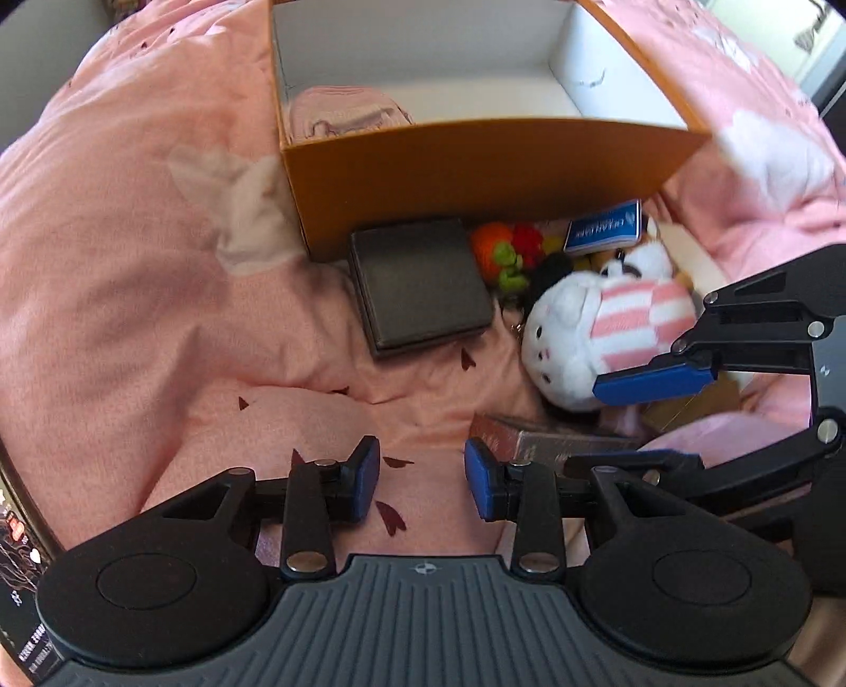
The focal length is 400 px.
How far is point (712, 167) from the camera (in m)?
0.25
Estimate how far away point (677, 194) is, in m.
0.28
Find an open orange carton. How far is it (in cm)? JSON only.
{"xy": [476, 169], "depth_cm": 19.4}
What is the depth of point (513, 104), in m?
0.30
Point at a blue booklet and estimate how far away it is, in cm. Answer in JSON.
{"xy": [603, 228], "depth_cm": 22.3}
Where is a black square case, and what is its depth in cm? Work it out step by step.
Pixel: (418, 286)
Edges: (359, 297), (477, 267)
Apparent size = sqrt((477 - 359)**2 + (297 - 267)**2) = 122 px
Physical size ~ 6.6 cm
Depth = focal length * physical size / apparent size = 400 * 6.6 / 122 = 21.6 cm
